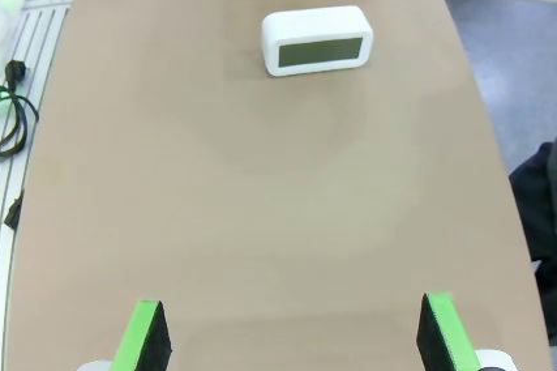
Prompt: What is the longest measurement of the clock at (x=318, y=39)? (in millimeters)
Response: 140mm

